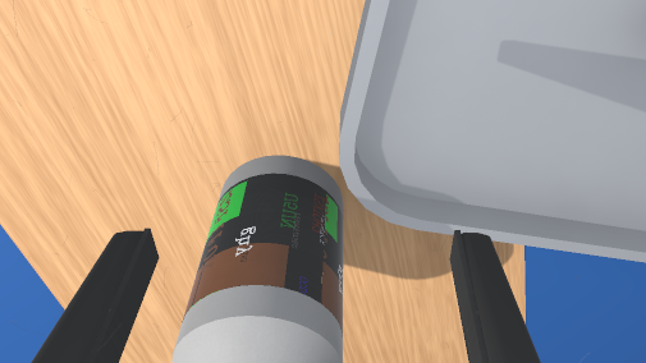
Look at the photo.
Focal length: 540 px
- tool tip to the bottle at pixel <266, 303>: 4 inches.
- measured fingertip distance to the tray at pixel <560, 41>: 7 inches.
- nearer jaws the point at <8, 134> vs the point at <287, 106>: The point at <287, 106>.
